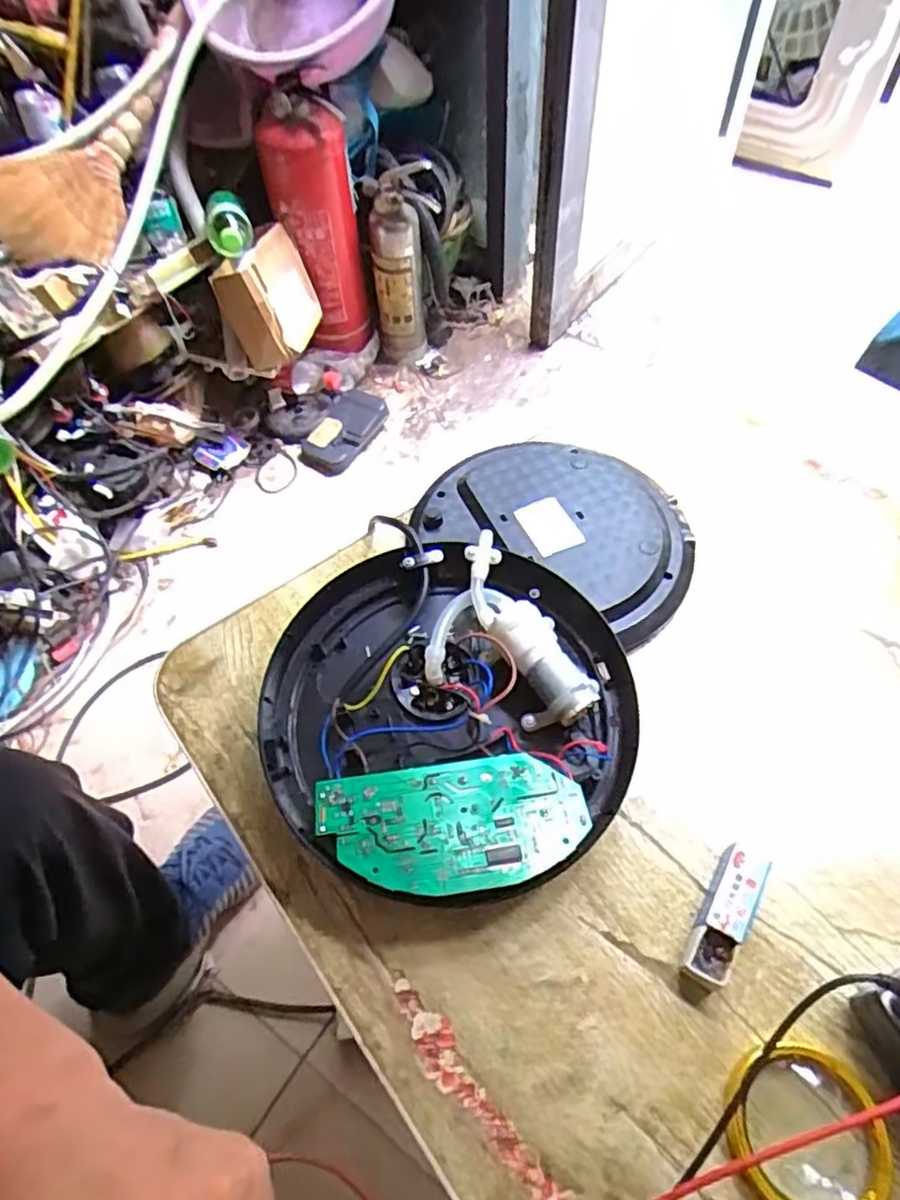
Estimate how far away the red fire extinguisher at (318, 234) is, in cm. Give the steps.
Endpoints: (293, 92), (330, 350)
Physical size ≈ 45.2 cm
Size in the image = sqrt((330 - 293)^2 + (350 - 92)^2) = 261 px
Focal length ≈ 670 px
Depth = focal length * physical size / size in the image = 670 * 45.2 / 261 = 116.0 cm
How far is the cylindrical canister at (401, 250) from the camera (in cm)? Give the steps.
Endpoints: (400, 166), (399, 365)
Physical size ≈ 36.5 cm
Size in the image = sqrt((400 - 399)^2 + (365 - 166)^2) = 199 px
Depth = focal length * physical size / size in the image = 670 * 36.5 / 199 = 122.9 cm
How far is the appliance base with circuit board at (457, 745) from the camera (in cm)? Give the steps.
Endpoints: (258, 723), (640, 723)
Physical size ≈ 23.4 cm
Size in the image = 640 - 258 = 382 px
Depth = focal length * physical size / size in the image = 670 * 23.4 / 382 = 41.0 cm
